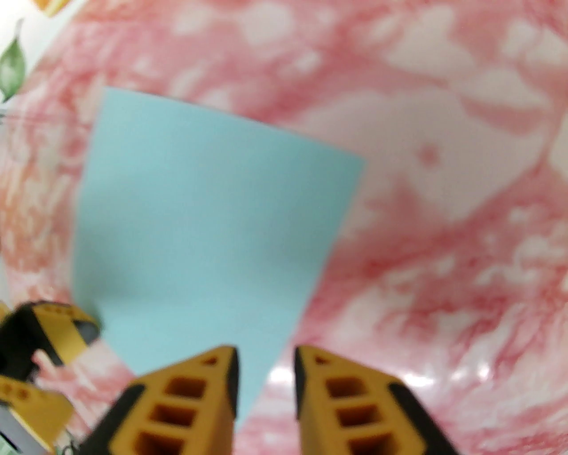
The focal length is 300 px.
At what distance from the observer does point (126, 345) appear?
7.44 inches

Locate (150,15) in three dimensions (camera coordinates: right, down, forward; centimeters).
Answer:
(-8.5, -14.7, 16.2)

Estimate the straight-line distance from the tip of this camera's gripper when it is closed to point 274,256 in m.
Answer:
0.05

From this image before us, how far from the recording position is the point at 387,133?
10.4 centimetres

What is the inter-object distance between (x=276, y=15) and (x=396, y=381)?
15.6 cm

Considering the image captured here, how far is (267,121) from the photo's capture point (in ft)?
0.41

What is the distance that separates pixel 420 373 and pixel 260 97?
0.14 m

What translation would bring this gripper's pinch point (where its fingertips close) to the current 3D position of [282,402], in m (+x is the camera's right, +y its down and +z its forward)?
(0.005, 0.047, 0.042)

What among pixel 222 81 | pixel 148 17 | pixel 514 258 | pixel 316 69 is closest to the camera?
pixel 514 258

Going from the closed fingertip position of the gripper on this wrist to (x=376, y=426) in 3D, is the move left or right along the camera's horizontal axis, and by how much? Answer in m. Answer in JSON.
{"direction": "right", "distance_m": 0.020}

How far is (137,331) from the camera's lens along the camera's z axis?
18.0 centimetres

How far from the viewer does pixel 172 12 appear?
152mm

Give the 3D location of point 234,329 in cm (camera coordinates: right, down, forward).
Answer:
(-1.7, 5.6, 14.2)

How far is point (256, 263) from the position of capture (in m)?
0.13

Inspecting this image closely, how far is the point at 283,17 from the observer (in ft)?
0.39

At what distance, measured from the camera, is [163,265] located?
0.16 metres

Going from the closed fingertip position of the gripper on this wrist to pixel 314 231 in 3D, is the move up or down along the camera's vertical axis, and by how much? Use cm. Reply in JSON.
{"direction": "up", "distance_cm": 4.4}

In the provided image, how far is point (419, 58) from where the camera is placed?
0.09m

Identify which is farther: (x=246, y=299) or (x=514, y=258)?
(x=246, y=299)

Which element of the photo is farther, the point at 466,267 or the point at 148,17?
the point at 148,17

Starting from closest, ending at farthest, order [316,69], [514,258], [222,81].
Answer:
[514,258], [316,69], [222,81]

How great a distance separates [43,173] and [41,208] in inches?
1.54

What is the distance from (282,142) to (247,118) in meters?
0.02

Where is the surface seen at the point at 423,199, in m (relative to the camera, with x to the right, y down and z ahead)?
(0.058, -0.007, 0.100)

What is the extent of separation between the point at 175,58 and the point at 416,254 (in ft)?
0.53

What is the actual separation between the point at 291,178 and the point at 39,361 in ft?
1.85

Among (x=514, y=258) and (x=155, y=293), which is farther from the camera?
(x=155, y=293)
